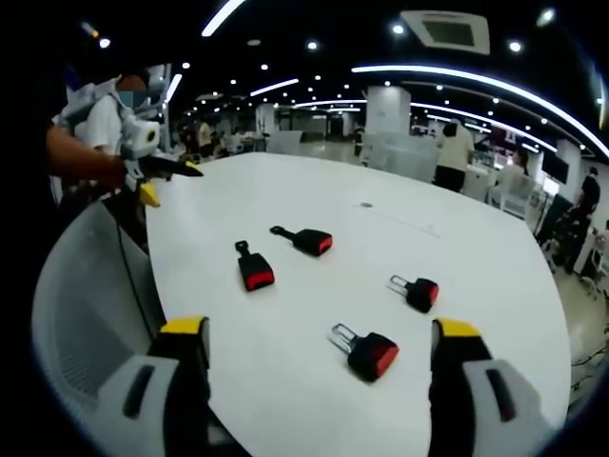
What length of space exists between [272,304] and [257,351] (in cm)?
8.4

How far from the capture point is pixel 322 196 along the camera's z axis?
69.6 cm

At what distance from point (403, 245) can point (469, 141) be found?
2.658 m

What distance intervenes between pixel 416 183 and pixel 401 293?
2.759 feet

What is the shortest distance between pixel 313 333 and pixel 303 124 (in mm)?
6916

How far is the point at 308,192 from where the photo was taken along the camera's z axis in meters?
0.725

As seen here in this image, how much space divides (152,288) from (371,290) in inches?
16.26

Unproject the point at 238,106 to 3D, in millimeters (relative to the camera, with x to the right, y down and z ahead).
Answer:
(-2496, -4275, 5450)

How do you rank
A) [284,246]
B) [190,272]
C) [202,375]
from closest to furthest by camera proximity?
[202,375]
[190,272]
[284,246]

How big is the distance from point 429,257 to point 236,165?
1326mm

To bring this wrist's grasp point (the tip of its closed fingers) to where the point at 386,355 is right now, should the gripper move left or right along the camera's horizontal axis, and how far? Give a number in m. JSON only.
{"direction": "right", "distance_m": 0.078}

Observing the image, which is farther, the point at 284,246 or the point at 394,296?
the point at 284,246

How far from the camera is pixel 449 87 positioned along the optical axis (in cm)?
317.2

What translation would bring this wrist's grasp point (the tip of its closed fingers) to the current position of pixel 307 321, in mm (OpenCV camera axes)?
(-11, 60, 133)

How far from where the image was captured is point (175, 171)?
314 millimetres

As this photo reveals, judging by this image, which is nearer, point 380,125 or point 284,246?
point 284,246

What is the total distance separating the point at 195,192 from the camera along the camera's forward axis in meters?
0.766

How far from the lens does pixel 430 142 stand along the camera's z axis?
3.593 ft

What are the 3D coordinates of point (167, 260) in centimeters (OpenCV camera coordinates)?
(-32.0, 6.0, 35.8)

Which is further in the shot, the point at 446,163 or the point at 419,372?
the point at 446,163

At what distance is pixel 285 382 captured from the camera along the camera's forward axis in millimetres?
180

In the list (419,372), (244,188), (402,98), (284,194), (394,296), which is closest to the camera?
(419,372)

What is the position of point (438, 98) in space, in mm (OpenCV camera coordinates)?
(3780, -4057, 4141)

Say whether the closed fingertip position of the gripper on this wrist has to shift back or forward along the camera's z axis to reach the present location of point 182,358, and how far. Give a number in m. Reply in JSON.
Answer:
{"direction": "back", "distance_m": 0.066}

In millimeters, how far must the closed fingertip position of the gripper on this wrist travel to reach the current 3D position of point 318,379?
119

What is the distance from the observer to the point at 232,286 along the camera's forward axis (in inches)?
12.27

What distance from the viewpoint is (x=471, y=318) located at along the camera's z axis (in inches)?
9.15
